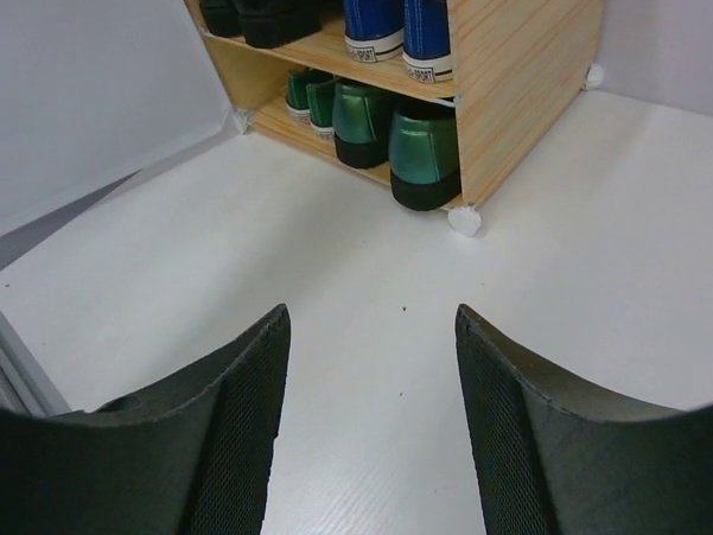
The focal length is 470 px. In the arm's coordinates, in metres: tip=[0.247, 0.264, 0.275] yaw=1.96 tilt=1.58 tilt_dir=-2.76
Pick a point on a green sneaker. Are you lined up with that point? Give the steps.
Green sneaker: at (425, 178)
Spot straight below the gripper: (436, 506)
Gap right in the picture ≈ 0.021 m, ignoring height (the point only appears left of the landing spot because of the viewpoint)
Gap up in the picture ≈ 0.295 m
Picture right, in the arm's axes = (cos(yaw), sin(yaw)) = (cos(1.96), sin(1.96)) = (-0.379, 0.925)
Picture up, in the arm's axes = (-sin(yaw), cos(yaw)) = (-0.925, -0.379)
Move = gap right × picture right + gap up × picture up = 0.021 × (-0.379, 0.925) + 0.295 × (-0.925, -0.379) = (-0.281, -0.092) m
New position = tip + move = (0.247, 0.264) + (-0.281, -0.092) = (-0.034, 0.172) m
Distance to move = √((-0.281)² + (-0.092)²) = 0.296 m
Lined up (within 0.02 m)? 0.296 ≥ 0.02, so no
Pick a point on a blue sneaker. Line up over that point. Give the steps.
Blue sneaker: at (373, 4)
Spot straight below the gripper: (436, 506)
Gap right in the picture ≈ -0.007 m
Gap up in the picture ≈ 0.389 m
Picture right, in the arm's axes = (cos(yaw), sin(yaw)) = (cos(1.96), sin(1.96)) = (-0.379, 0.925)
Picture up, in the arm's axes = (-sin(yaw), cos(yaw)) = (-0.925, -0.379)
Move = gap right × picture right + gap up × picture up = -0.007 × (-0.379, 0.925) + 0.389 × (-0.925, -0.379) = (-0.357, -0.154) m
New position = tip + move = (0.247, 0.264) + (-0.357, -0.154) = (-0.110, 0.110) m
Distance to move = √((-0.357)² + (-0.154)²) = 0.389 m
Lined up before the move (within 0.02 m)? 0.389 ≥ 0.02, so no
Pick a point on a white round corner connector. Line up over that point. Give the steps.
White round corner connector: at (465, 220)
Spot straight below the gripper: (436, 506)
Gap right in the picture ≈ 0.057 m
Gap up in the picture ≈ 0.264 m
Picture right, in the arm's axes = (cos(yaw), sin(yaw)) = (cos(1.96), sin(1.96)) = (-0.379, 0.925)
Picture up, in the arm's axes = (-sin(yaw), cos(yaw)) = (-0.925, -0.379)
Move = gap right × picture right + gap up × picture up = 0.057 × (-0.379, 0.925) + 0.264 × (-0.925, -0.379) = (-0.266, -0.047) m
New position = tip + move = (0.247, 0.264) + (-0.266, -0.047) = (-0.019, 0.217) m
Distance to move = √((-0.266)² + (-0.047)²) = 0.270 m
Lined up before the move (within 0.02 m)? 0.270 ≥ 0.02, so no
